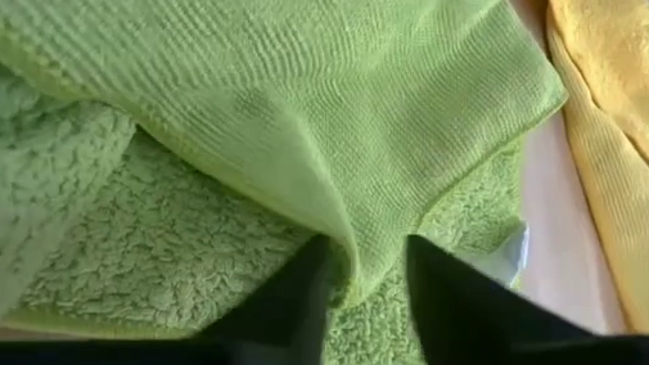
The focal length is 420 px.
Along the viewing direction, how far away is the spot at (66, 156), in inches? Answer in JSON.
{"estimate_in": 3.3}
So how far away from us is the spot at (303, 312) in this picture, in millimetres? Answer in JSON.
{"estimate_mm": 66}
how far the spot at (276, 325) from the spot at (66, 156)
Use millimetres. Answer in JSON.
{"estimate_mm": 57}
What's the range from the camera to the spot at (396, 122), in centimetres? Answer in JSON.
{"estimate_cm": 14.3}
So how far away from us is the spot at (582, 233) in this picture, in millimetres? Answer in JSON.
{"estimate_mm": 216}
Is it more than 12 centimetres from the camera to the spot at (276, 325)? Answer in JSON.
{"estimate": false}
